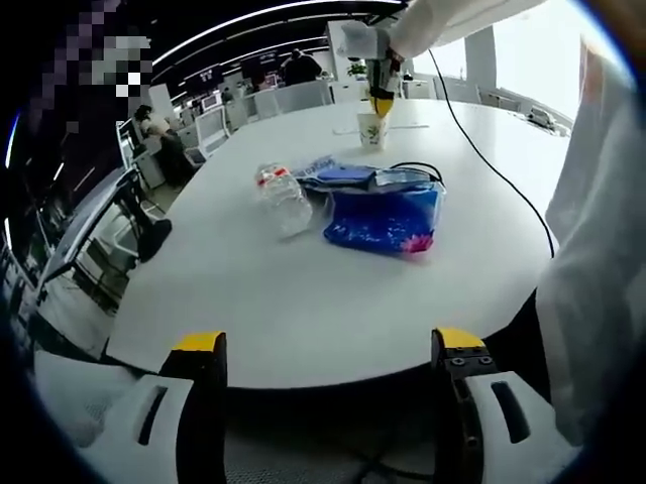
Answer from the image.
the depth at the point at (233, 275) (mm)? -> Maybe 242 mm.
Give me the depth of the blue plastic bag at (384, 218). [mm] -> It's 242 mm away.
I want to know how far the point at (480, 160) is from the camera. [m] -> Roughly 0.361 m from the viewpoint.
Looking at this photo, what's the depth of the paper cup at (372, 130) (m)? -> Somewhere near 0.390 m.
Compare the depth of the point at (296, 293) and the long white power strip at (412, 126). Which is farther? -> The long white power strip at (412, 126), I'd say.
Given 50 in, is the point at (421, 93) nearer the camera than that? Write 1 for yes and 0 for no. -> 0
